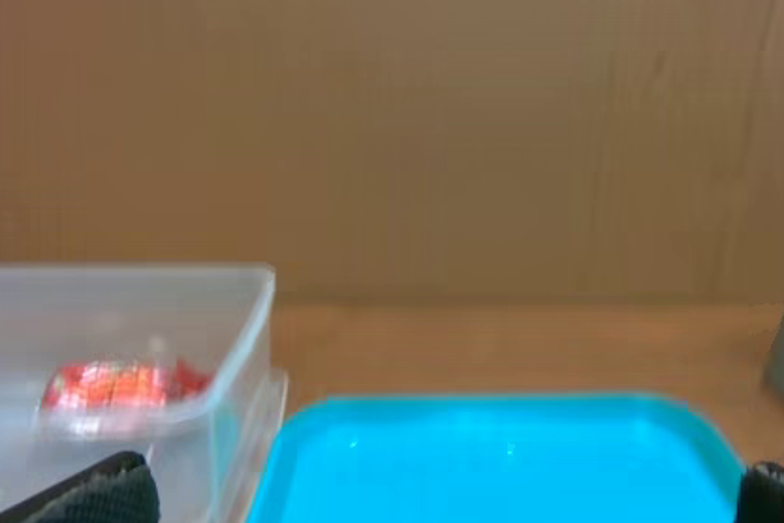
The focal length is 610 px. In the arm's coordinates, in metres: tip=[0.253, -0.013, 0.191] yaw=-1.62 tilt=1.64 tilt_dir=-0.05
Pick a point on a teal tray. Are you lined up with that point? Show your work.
Teal tray: at (486, 493)
Where the gripper would land if it went straight down: below the picture
Offset right in the picture ≈ 0.031 m
Offset up in the picture ≈ 0.224 m
Picture right, in the arm's axes = (cos(yaw), sin(yaw)) = (cos(-1.62), sin(-1.62)) = (-0.049, -0.999)
Picture up, in the arm's axes = (-sin(yaw), cos(yaw)) = (0.999, -0.049)
Move = offset right × picture right + offset up × picture up = 0.031 × (-0.049, -0.999) + 0.224 × (0.999, -0.049) = (0.222, -0.042) m
New position = tip + move = (0.253, -0.013) + (0.222, -0.042) = (0.475, -0.055) m
Distance to move = √(0.222² + (-0.042)²) = 0.226 m
Lined up (within 0.02 m)? 0.226 ≥ 0.02, so no
